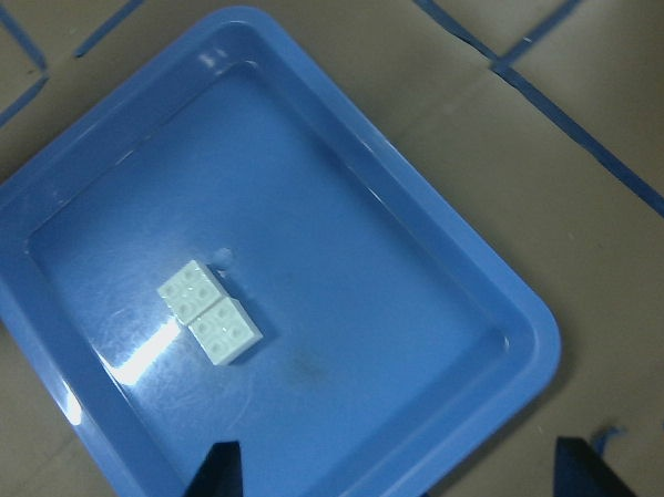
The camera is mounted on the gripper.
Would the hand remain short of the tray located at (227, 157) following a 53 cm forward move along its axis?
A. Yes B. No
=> B. No
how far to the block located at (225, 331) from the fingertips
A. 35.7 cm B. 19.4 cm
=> B. 19.4 cm
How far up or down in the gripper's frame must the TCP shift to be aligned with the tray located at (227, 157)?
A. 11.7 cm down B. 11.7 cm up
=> B. 11.7 cm up
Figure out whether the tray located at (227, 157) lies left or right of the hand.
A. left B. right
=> A. left
